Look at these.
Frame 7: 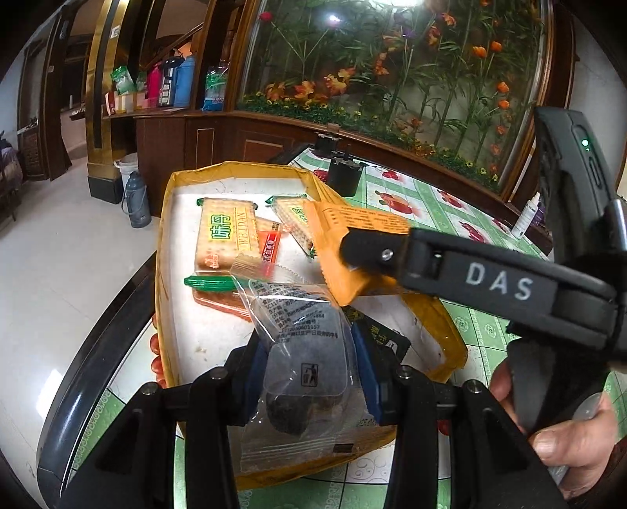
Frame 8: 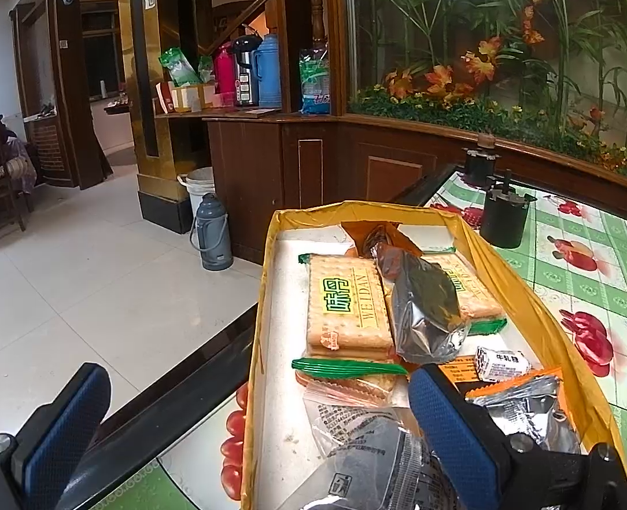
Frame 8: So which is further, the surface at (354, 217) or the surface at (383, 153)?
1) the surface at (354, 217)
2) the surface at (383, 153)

2

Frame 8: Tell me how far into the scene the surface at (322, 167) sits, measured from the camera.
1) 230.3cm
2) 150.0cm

2

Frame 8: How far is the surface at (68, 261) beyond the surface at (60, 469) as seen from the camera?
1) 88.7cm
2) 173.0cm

2

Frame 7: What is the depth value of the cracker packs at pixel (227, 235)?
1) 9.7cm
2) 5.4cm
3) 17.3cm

3

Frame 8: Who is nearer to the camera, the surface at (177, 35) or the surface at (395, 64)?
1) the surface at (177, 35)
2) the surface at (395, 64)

2

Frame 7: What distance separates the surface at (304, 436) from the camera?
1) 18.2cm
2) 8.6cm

2

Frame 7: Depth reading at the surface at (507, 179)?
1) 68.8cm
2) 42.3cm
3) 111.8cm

3

